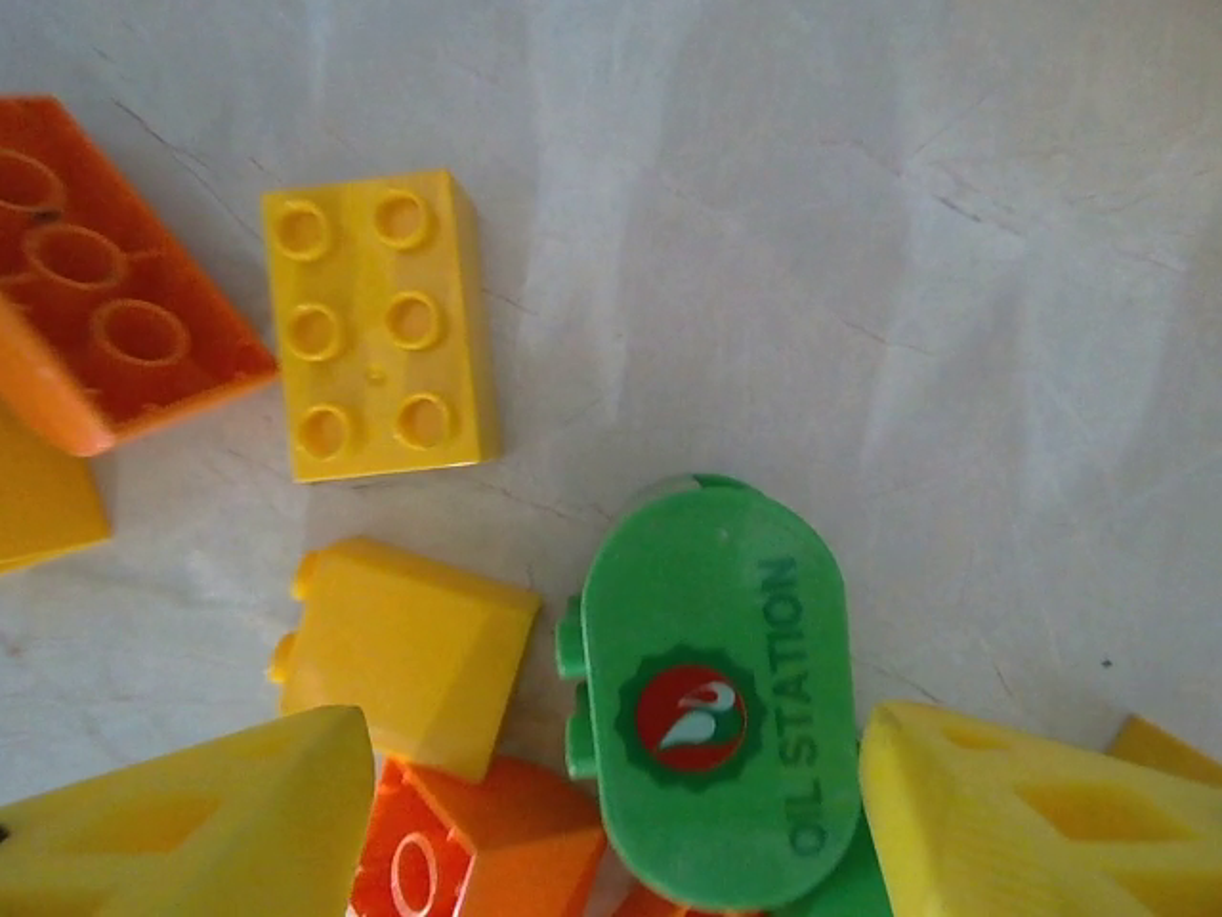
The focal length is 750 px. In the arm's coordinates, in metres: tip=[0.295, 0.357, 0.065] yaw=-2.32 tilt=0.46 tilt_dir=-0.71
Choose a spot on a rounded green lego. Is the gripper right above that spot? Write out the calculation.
Rounded green lego: pixel (715, 629)
Spot straight below the gripper: (615, 702)
Gap right in the image ≈ 0.015 m
Gap up in the image ≈ 0.011 m
Image right, in the arm's axes = (cos(yaw), sin(yaw)) = (cos(-2.32), sin(-2.32)) = (-0.681, -0.732)
Image up, in the arm's axes = (-sin(yaw), cos(yaw)) = (0.732, -0.681)
Move = gap right * image right + gap up * image up = 0.015 * (-0.681, -0.732) + 0.011 * (0.732, -0.681) = (-0.002, -0.018) m
New position = tip + move = (0.295, 0.357) + (-0.002, -0.018) = (0.293, 0.339) m
Length of the move = sqrt((-0.002)^2 + (-0.018)^2) = 0.018 m
Lined up (within 0.02 m)? 0.018 < 0.02, so yes
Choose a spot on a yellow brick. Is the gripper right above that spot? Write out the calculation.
Yellow brick: pixel (371, 258)
Spot straight below the gripper: (615, 702)
Gap right in the image ≈ -0.039 m
Gap up in the image ≈ 0.068 m
Image right, in the arm's axes = (cos(yaw), sin(yaw)) = (cos(-2.32), sin(-2.32)) = (-0.681, -0.732)
Image up, in the arm's axes = (-sin(yaw), cos(yaw)) = (0.732, -0.681)
Move = gap right * image right + gap up * image up = -0.039 * (-0.681, -0.732) + 0.068 * (0.732, -0.681) = (0.076, -0.018) m
New position = tip + move = (0.295, 0.357) + (0.076, -0.018) = (0.371, 0.339) m
Length of the move = sqrt(0.076^2 + (-0.018)^2) = 0.078 m
Lined up (within 0.02 m)? 0.078 >= 0.02, so no
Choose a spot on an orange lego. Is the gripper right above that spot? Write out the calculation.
Orange lego: pixel (121, 342)
Spot straight below the gripper: (615, 702)
Gap right in the image ≈ -0.079 m
Gap up in the image ≈ 0.055 m
Image right, in the arm's axes = (cos(yaw), sin(yaw)) = (cos(-2.32), sin(-2.32)) = (-0.681, -0.732)
Image up, in the arm's axes = (-sin(yaw), cos(yaw)) = (0.732, -0.681)
Move = gap right * image right + gap up * image up = -0.079 * (-0.681, -0.732) + 0.055 * (0.732, -0.681) = (0.094, 0.020) m
New position = tip + move = (0.295, 0.357) + (0.094, 0.020) = (0.389, 0.377) m
Length of the move = sqrt(0.094^2 + 0.020^2) = 0.096 m
Lined up (within 0.02 m)? 0.096 >= 0.02, so no
